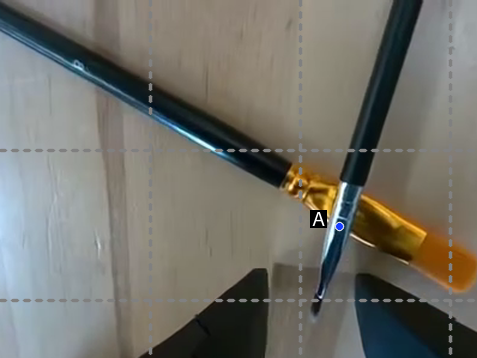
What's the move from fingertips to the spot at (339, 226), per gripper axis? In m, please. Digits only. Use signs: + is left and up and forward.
[-0.005, +0.021, -0.007]
